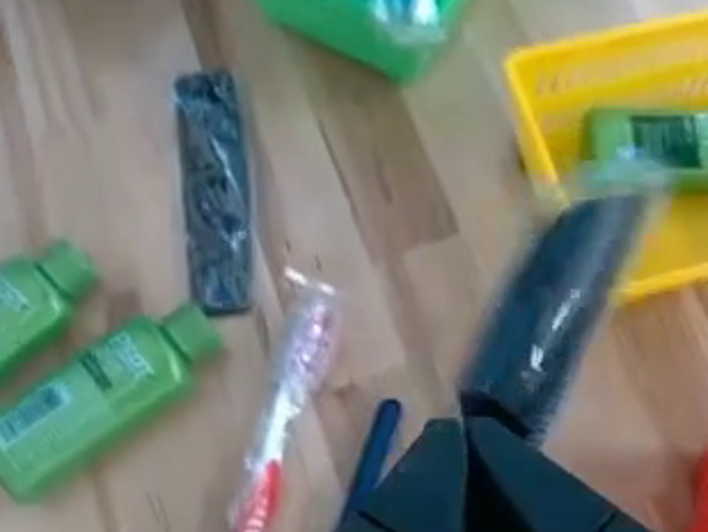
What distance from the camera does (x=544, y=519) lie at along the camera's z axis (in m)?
0.07

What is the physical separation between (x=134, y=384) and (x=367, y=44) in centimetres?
18.6

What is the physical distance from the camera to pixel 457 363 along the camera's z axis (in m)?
0.31

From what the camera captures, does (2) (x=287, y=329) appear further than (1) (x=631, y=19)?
No

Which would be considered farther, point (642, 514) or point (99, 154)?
point (99, 154)

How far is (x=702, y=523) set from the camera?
268 mm

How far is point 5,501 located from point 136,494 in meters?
0.05

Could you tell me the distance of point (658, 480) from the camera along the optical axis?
292 mm

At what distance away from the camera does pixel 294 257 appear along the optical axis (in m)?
0.34

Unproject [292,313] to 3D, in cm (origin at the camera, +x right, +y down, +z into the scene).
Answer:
(-2.6, 2.0, 31.8)

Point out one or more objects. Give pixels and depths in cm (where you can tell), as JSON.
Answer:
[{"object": "dark slim comb", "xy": [555, 306]}, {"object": "wrapped toothbrush", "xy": [273, 420], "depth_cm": 29.7}]

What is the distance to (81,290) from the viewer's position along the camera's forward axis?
1.068ft

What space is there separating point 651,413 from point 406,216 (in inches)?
5.42

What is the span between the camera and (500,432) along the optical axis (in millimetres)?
97

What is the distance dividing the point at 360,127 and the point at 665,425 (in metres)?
0.19

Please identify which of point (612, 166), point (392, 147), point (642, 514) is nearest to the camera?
point (642, 514)

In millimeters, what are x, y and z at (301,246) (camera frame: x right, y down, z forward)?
(-23, -8, 340)

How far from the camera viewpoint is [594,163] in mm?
332
